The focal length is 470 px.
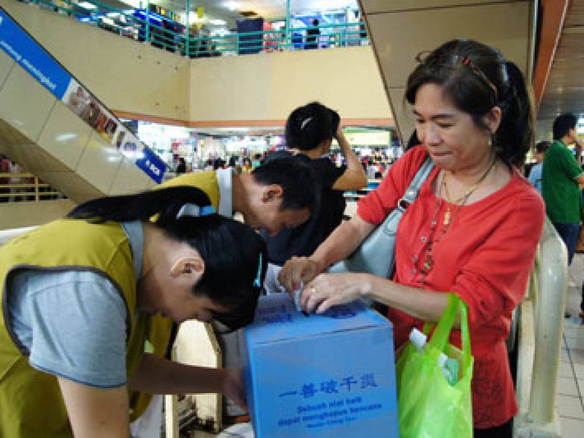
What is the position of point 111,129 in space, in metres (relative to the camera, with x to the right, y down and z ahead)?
(-3.06, -1.52, 7.96)

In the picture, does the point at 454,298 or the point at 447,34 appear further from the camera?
the point at 447,34

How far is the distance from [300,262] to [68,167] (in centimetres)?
708

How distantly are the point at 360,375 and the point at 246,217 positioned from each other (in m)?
1.02

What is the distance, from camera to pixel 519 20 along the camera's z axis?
9.19 ft

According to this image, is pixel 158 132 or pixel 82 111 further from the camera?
pixel 158 132

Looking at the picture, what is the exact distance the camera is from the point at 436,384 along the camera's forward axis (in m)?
0.85

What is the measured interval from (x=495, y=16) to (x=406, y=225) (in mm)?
2237

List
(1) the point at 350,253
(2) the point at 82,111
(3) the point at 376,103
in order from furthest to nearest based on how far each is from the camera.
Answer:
(3) the point at 376,103 → (2) the point at 82,111 → (1) the point at 350,253

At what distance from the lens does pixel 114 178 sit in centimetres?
807

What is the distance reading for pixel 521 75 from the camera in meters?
1.02

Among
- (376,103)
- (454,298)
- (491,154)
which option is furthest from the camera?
(376,103)

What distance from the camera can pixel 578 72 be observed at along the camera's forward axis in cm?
484

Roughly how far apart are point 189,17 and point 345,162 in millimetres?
15554

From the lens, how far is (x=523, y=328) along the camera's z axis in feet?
5.23

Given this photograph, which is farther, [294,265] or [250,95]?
[250,95]

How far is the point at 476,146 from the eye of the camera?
3.39 ft

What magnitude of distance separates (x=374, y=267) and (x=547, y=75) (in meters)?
4.20

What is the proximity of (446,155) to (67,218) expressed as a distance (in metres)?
0.81

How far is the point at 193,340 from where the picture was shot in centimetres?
228

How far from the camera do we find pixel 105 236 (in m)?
0.82

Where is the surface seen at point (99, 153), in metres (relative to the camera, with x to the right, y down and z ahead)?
(-3.15, -1.08, 7.70)

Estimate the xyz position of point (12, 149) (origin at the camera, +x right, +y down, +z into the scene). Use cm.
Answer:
(-432, -108, 730)
